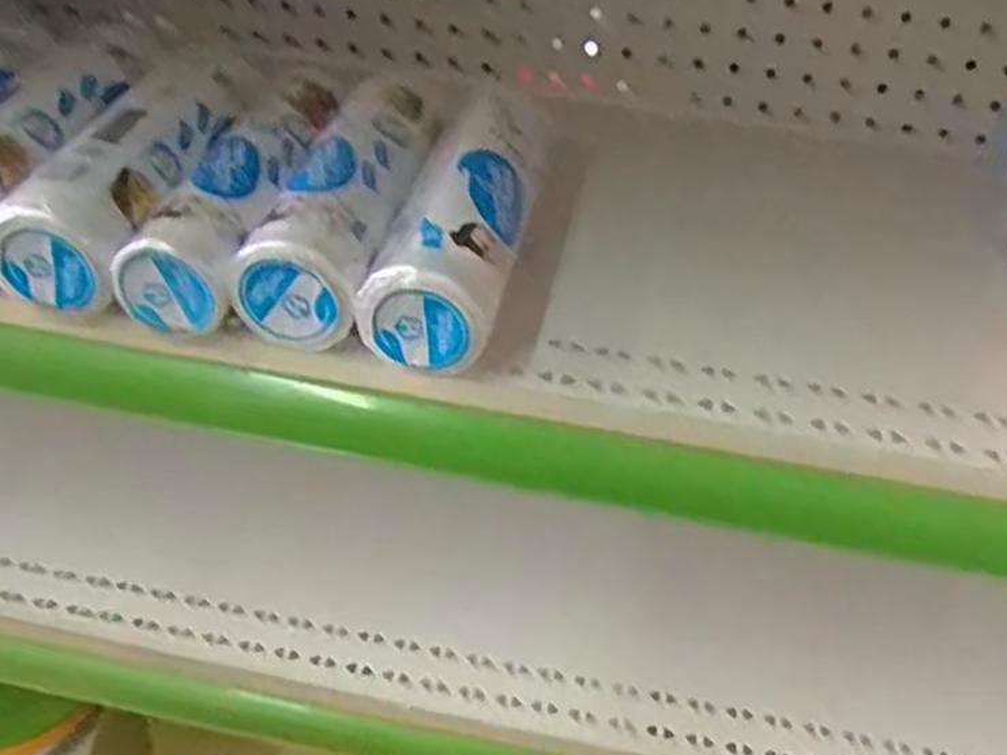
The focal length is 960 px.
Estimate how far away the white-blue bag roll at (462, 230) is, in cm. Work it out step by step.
Endpoints: (527, 97), (395, 364)
Real size: about 14.6 cm
Size in pixels = sqrt((527 - 395)^2 + (364 - 97)^2) = 298 px
Depth = focal length * real size / size in pixels = 960 * 14.6 / 298 = 47.0 cm
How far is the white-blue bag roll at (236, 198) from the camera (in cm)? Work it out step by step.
Endpoints: (297, 69), (156, 331)
Real size: about 15.0 cm
Size in pixels = sqrt((297 - 156)^2 + (331 - 69)^2) = 298 px
Depth = focal length * real size / size in pixels = 960 * 15.0 / 298 = 48.3 cm
